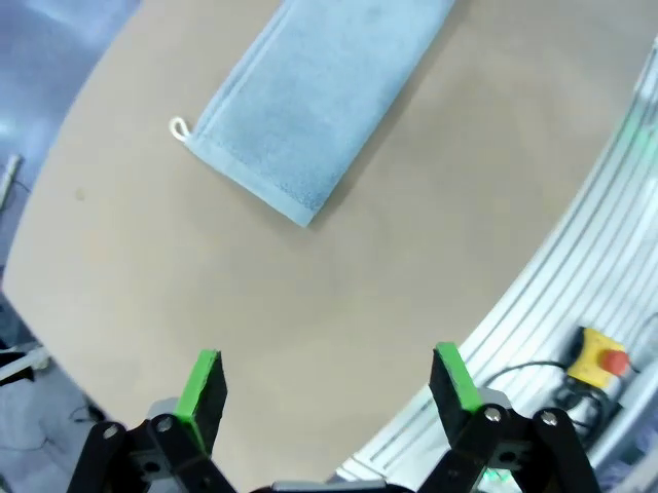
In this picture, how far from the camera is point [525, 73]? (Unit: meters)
0.348 meters
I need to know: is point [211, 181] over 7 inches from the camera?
yep
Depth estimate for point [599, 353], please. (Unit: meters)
0.446 meters
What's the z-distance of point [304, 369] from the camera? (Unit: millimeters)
416 millimeters
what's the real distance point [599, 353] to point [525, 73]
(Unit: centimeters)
41.5 centimeters
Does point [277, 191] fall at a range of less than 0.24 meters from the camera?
nope
